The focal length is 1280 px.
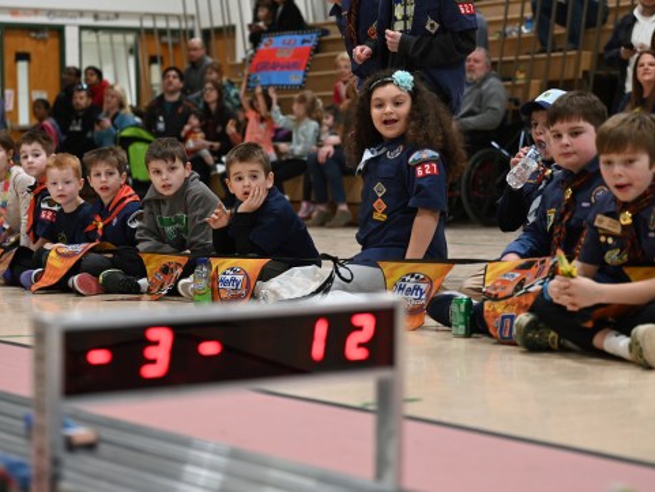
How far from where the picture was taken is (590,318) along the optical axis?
156 inches

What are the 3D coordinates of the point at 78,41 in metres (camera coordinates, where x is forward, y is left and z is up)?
(19.01, 3.71, 3.04)

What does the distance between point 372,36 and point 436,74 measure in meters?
0.39

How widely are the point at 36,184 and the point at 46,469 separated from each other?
5339mm

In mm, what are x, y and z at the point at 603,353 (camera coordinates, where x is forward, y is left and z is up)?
(4051, -878, -342)

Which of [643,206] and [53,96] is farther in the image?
[53,96]

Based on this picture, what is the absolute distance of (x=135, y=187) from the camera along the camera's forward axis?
12.2 meters

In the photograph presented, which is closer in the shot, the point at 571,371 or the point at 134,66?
the point at 571,371

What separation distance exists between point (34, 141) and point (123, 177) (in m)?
0.84

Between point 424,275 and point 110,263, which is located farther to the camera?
point 110,263

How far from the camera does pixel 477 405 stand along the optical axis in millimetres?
3221

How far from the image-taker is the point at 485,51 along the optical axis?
1010cm

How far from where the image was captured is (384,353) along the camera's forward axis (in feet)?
7.14

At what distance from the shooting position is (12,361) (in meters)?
3.90

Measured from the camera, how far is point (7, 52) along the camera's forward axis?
18.8m

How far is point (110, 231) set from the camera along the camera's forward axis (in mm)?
6547

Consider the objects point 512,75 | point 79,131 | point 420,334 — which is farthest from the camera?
point 79,131

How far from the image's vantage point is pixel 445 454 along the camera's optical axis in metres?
2.63

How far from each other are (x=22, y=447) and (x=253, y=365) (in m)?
0.56

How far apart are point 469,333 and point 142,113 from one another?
10.8 metres

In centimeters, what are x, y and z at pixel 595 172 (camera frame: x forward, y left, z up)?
(451, -95, 26)

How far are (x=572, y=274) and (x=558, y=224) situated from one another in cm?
80

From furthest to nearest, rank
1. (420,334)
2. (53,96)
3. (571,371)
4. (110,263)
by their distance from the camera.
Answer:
(53,96), (110,263), (420,334), (571,371)
